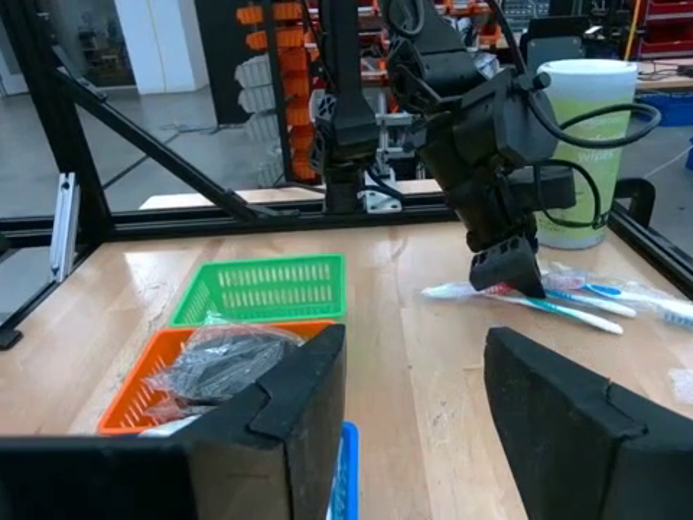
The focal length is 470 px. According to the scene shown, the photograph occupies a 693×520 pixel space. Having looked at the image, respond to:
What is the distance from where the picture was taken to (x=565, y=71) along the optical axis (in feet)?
1.63

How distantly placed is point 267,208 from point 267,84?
2.21 m

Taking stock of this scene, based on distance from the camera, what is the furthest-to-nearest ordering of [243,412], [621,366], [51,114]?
[51,114], [621,366], [243,412]

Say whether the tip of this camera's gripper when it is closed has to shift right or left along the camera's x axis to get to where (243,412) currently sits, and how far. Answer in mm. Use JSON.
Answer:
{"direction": "left", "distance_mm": 30}

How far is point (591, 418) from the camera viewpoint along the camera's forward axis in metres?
0.06

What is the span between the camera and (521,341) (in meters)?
0.09

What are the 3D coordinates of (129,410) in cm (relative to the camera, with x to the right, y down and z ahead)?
(-14.8, 10.3, 32.3)

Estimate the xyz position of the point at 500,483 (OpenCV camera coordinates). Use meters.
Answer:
(0.102, 0.148, 0.302)

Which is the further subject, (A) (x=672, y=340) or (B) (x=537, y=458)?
(A) (x=672, y=340)

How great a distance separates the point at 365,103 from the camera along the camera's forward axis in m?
0.60

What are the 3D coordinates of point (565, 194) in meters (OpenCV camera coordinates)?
(0.204, -0.061, 0.425)

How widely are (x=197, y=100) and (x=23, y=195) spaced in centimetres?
252.0

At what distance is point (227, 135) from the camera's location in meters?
4.26

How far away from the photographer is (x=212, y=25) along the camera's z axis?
3.92 m

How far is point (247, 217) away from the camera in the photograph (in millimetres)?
676

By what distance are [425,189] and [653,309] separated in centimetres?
39.0

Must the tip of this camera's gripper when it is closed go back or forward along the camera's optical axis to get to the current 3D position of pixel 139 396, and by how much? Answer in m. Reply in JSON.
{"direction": "forward", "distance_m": 0.230}

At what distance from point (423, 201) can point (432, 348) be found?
324 mm

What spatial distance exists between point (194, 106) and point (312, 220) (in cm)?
481.5

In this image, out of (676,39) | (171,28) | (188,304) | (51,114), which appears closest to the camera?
(188,304)

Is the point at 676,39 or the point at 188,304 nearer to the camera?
the point at 188,304

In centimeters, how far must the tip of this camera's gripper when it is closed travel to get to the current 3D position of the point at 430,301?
39.6

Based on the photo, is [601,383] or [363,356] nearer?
[601,383]

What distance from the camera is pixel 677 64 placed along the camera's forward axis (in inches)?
86.38

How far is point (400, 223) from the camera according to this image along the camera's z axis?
671 mm

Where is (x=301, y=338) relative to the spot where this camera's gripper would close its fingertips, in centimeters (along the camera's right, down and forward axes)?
(-5.1, 4.3, 26.5)

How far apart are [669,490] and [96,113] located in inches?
27.46
